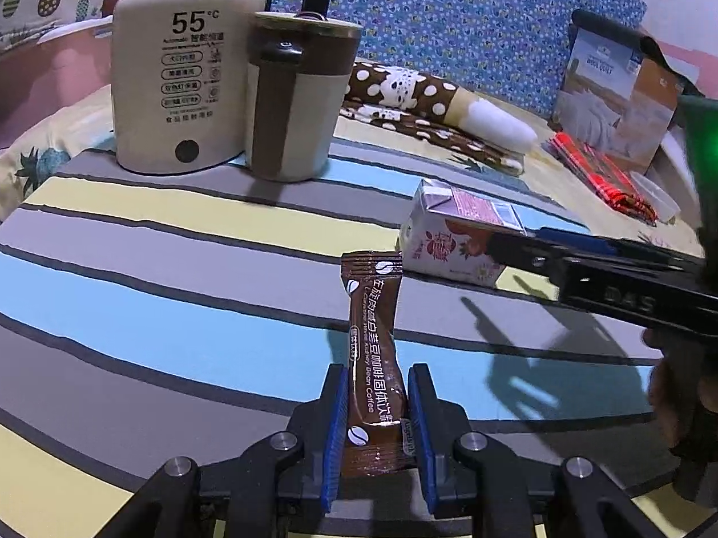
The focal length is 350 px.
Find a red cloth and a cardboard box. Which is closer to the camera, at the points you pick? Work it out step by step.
Red cloth: at (592, 167), depth ≈ 79.5 cm
Cardboard box: at (443, 239), depth ≈ 20.8 cm
Compare the depths: 20.8 < 79.5
Answer: cardboard box
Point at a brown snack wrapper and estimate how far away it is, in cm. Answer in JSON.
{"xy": [379, 435], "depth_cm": 10.1}
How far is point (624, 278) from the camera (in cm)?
10.8
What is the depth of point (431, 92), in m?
0.61
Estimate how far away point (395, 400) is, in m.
0.11
